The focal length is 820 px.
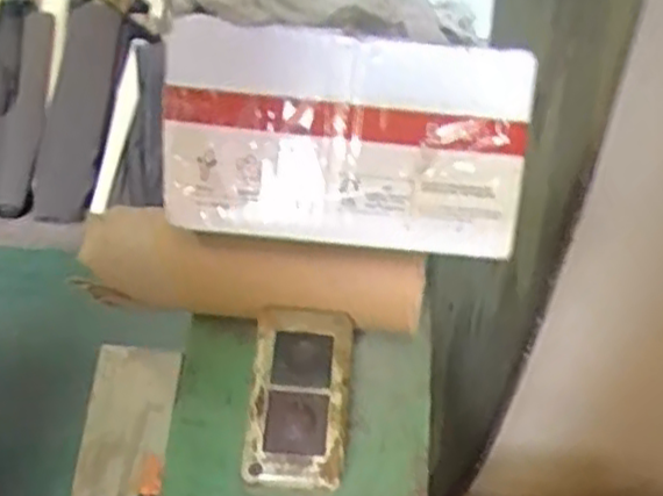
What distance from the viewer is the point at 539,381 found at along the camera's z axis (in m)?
0.505

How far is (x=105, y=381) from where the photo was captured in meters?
0.391

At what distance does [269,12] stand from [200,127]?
53 mm

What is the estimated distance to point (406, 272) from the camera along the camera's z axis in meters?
0.366

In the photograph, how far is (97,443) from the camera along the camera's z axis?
0.380 meters

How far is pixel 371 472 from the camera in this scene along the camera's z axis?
0.370m

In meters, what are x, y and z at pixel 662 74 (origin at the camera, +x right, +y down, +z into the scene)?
(0.151, -0.079, 0.372)

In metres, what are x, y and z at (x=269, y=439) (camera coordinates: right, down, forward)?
(-0.026, 0.079, 0.339)

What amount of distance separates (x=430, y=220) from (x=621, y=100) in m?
0.115

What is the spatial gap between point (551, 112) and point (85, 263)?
0.297 meters

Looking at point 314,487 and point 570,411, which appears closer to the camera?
point 314,487

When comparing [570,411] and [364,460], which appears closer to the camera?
[364,460]

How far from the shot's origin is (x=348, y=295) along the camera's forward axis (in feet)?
1.242

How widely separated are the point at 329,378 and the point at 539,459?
30.1 centimetres

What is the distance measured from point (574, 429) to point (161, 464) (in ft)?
0.987

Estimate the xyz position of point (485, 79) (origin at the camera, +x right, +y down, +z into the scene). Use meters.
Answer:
(0.061, -0.067, 0.328)

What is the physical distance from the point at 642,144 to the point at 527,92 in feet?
0.316

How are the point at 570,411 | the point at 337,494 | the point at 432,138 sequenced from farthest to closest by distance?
the point at 570,411 → the point at 337,494 → the point at 432,138

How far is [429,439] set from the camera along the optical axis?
0.382 meters

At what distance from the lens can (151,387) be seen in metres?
0.391

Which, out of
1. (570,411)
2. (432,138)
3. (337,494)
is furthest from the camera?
(570,411)

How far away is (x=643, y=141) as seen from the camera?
1.297ft
